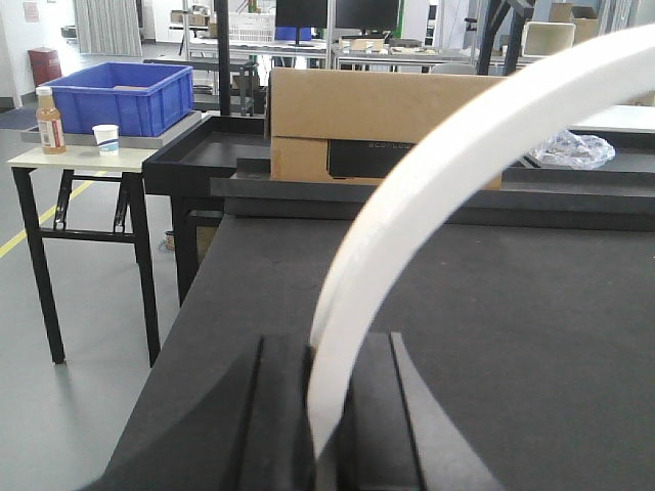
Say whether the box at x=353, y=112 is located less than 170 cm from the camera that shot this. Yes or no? yes
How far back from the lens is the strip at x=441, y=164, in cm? around 7.7 cm
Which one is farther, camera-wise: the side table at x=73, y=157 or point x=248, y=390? the side table at x=73, y=157
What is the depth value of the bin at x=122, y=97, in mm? around 1497 mm
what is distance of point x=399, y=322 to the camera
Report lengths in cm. around 70.5 cm
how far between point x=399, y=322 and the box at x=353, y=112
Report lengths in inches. around 16.9 in
